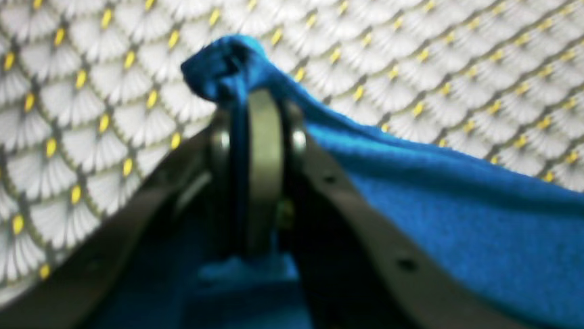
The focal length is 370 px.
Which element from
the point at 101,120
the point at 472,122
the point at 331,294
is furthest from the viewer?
the point at 472,122

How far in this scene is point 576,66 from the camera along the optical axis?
29.0cm

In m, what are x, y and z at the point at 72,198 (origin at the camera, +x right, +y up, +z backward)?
(-0.110, -0.017, -0.173)

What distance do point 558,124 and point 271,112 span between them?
9.98 inches

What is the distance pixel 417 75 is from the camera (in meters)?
0.245

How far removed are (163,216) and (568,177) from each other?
0.926 feet

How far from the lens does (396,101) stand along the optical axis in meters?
0.237

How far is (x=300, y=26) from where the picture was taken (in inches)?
8.98

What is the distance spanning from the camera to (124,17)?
0.198 m

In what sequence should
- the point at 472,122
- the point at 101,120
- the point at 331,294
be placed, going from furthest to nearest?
the point at 472,122, the point at 101,120, the point at 331,294

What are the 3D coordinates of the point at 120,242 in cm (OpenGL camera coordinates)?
(-3.1, -1.4, -6.4)

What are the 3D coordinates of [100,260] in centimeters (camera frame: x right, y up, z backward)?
(-3.3, -1.6, -6.0)

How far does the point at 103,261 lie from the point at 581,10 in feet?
1.243

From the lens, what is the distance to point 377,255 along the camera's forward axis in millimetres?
67

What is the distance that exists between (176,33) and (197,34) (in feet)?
0.040

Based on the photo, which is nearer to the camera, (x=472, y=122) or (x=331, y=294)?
(x=331, y=294)

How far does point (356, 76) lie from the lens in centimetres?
23.2

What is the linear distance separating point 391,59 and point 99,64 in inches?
6.98

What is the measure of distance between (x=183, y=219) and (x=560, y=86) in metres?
0.299

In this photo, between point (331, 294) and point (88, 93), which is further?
point (88, 93)

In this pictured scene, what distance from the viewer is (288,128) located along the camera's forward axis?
0.332 feet

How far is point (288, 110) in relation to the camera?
10.6 centimetres

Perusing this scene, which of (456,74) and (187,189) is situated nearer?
(187,189)
